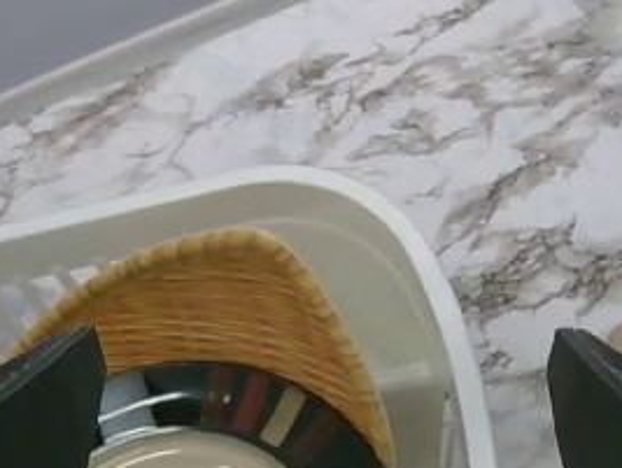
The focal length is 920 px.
Identify the one closer to the camera: the point at (285, 26) or the point at (618, 98). It's the point at (618, 98).
Depth ordering question: the point at (369, 145) in front of the point at (15, 415) relative to the camera? Answer yes or no. No.
If I'm looking through this camera, how far away is the point at (378, 224)? (in centimeters) Its depth is about 42.5 centimetres.
The point at (369, 145) and the point at (285, 26): distance? (in centimeters) I get 14.4 centimetres.
Compute the norm of the vector from the point at (166, 359) to the point at (378, 224). (in centimeters) They're about 12.9 centimetres apart.
